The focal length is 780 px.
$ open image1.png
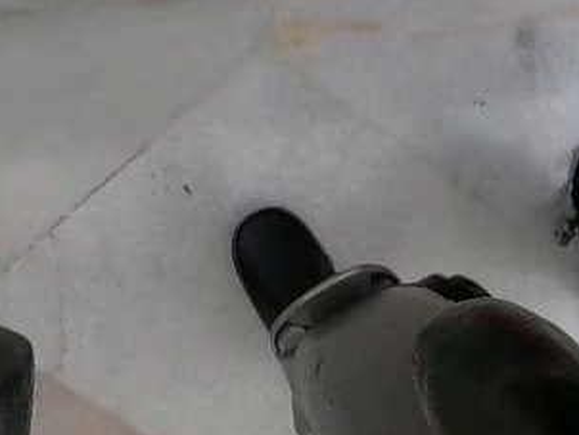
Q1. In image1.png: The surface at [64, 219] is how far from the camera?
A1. I'd say 60.6 cm.

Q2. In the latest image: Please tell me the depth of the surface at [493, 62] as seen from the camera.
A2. Looks like 64.6 cm.

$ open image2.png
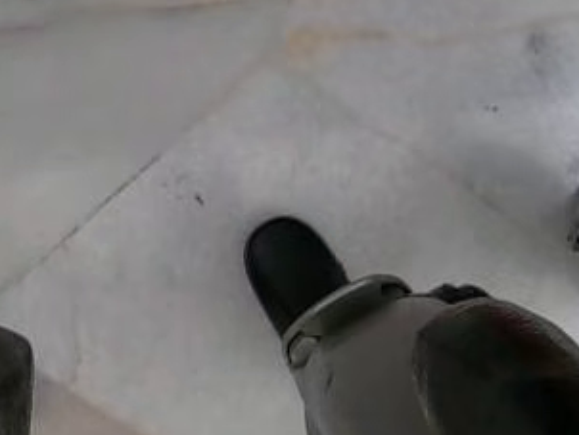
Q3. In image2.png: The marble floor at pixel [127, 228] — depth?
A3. 61.5 cm from the camera.

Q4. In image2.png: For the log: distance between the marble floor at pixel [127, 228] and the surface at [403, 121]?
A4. 23.4 cm

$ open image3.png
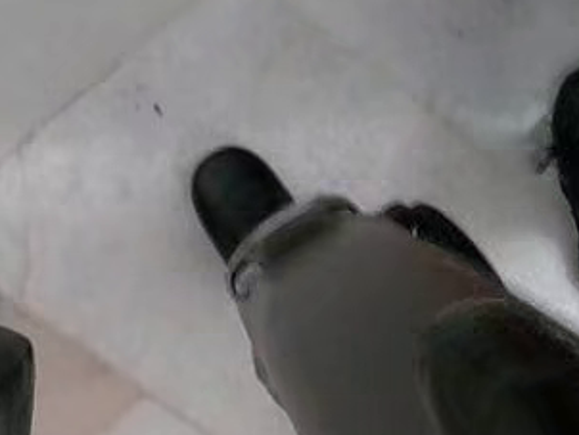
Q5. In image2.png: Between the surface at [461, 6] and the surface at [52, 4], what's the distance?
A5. The distance is about 31.7 cm.

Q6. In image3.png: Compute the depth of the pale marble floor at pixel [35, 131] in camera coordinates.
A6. The pale marble floor at pixel [35, 131] sits about 59.6 cm away.

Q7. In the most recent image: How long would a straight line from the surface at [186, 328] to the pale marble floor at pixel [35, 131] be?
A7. About 19.8 cm.

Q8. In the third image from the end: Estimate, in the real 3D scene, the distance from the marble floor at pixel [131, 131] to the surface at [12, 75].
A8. About 10.3 cm.

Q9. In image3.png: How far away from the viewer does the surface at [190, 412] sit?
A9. Around 62.3 cm.

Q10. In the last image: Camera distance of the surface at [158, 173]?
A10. 61.2 cm from the camera.

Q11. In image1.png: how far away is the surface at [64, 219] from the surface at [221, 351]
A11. They're about 16.7 cm apart.

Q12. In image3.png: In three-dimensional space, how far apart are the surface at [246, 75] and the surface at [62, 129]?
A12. approx 15.0 cm

